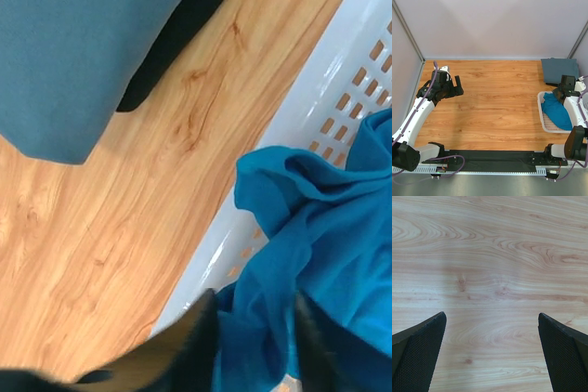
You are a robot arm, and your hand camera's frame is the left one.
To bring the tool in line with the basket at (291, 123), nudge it right.
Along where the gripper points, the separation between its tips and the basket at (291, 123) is 48 mm.
